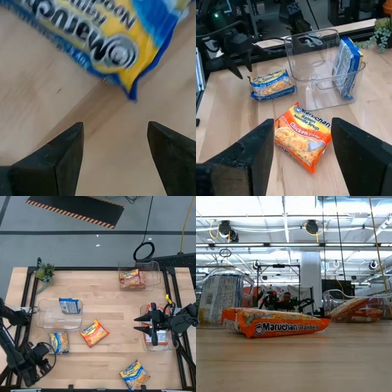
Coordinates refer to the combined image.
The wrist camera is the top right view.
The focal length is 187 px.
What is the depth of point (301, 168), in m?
0.364
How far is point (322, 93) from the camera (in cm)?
43.3
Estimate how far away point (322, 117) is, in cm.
45.3
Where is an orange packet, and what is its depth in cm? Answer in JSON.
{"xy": [303, 135], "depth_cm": 38.5}
